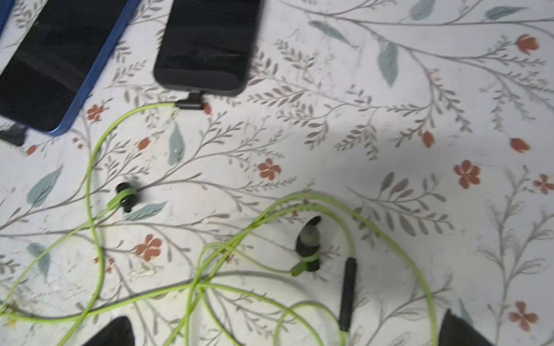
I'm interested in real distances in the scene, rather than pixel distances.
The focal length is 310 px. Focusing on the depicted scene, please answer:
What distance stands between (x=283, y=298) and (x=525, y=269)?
0.467 ft

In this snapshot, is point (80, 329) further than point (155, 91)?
No

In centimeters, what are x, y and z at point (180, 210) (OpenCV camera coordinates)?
(-6.4, 2.3, 21.0)

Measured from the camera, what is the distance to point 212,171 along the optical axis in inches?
8.44

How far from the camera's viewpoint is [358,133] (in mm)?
209

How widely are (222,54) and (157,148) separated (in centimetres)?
7.9

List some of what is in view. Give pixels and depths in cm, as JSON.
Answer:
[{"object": "wired earphones", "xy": [308, 245], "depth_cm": 17.8}]

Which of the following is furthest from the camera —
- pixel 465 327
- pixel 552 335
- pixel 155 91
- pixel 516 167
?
pixel 155 91

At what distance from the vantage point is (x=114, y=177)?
22.1 cm

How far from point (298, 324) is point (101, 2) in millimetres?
271

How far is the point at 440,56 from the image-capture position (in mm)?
217

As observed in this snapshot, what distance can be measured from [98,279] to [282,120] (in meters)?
0.15

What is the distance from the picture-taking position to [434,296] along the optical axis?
0.586 feet

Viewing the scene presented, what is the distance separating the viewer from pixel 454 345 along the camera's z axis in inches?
3.43

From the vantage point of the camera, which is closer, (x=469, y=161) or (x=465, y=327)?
(x=465, y=327)

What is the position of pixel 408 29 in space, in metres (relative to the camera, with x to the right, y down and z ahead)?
(0.099, -0.101, 0.225)

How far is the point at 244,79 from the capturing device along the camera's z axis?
0.728 feet

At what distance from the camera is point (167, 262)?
0.20 metres
